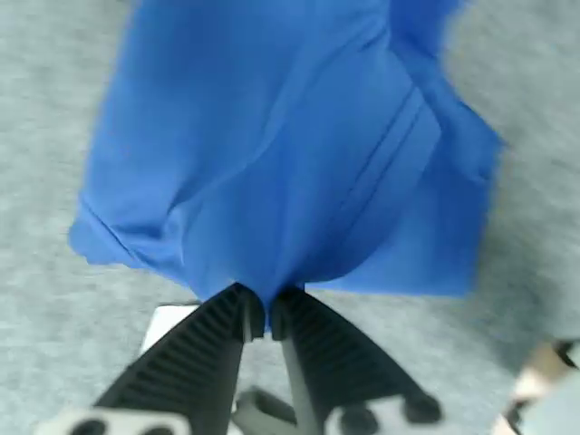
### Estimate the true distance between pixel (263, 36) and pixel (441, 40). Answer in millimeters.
83 millimetres

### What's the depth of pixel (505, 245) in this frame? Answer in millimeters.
220 millimetres

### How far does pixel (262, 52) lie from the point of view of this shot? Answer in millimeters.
189 millimetres

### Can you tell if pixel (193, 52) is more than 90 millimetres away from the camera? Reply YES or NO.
YES

